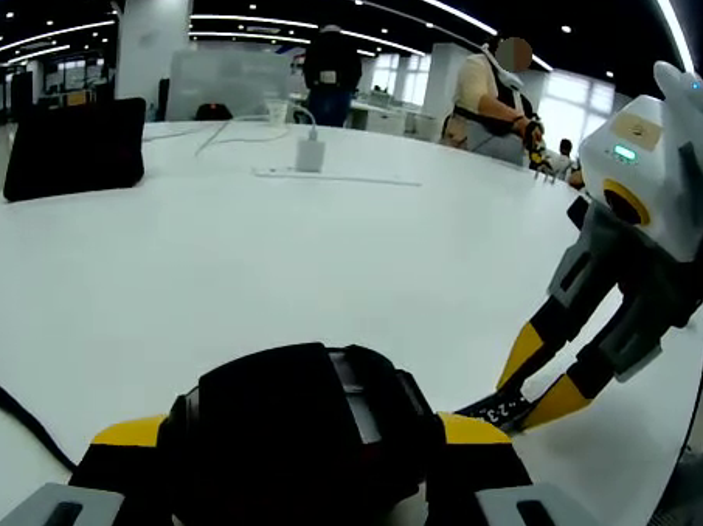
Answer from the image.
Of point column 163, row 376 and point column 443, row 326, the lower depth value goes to point column 163, row 376.
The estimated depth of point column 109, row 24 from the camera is 120.6in.
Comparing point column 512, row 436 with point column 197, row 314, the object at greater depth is point column 197, row 314.
